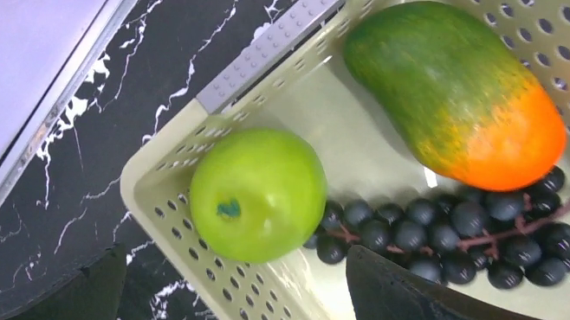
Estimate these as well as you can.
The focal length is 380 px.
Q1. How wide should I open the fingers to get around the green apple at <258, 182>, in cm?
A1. about 7.4 cm

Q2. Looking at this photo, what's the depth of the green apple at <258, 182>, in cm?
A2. about 18.9 cm

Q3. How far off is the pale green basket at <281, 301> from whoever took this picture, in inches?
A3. about 10.1 in

